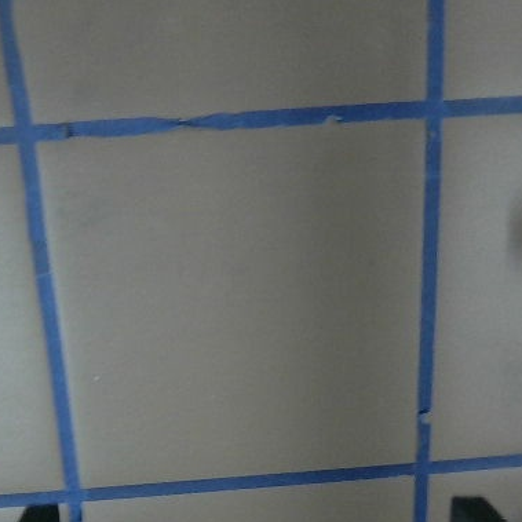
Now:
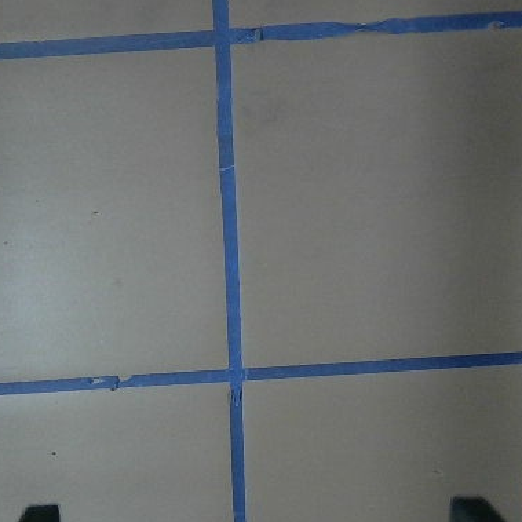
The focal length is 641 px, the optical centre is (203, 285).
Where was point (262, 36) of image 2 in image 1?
[71, 133]
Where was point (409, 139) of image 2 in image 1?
[247, 242]
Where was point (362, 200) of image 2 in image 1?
[200, 308]
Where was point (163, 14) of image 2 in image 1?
out of view
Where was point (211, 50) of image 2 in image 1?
[13, 148]
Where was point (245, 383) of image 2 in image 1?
[86, 504]
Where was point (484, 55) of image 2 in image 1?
[324, 151]
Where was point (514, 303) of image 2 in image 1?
[377, 414]
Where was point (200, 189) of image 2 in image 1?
[14, 298]
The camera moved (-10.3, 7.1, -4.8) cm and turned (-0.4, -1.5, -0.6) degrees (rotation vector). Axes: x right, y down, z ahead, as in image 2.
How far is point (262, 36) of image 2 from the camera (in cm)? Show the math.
In image 1: (71, 133)
Lens distortion: small
Corrected for the turn = (71, 133) rotated by (0.4, 1.5, 0.6) degrees = (90, 128)
Parallax in x = 90 - 262 = -172 px
Pixels from centre = 90 - 203 = -113 px
Depth = (focal length * move right - pixels from centre * move ahead) / parallax = (641 * (-10.3) - (-113) * (-4.8)) / (-172) = (-6602.3 - 542.4) / (-172) = -7144.7 / (-172) = 41.5 cm
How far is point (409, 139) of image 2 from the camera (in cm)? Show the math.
In image 1: (247, 242)
Lens distortion: small
Corrected for the turn = (247, 242) rotated by (0.4, 1.5, 0.6) degrees = (264, 238)
Parallax in x = 264 - 409 = -145 px
Pixels from centre = 264 - 203 = 61 px
Depth = (focal length * move right - pixels from centre * move ahead) / parallax = (641 * (-10.3) - 61 * (-4.8)) / (-145) = (-6602.3 - (-292.8)) / (-145) = -6309.5 / (-145) = 43.5 cm
